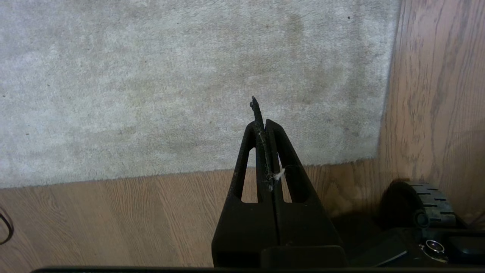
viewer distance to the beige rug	0.477 meters.
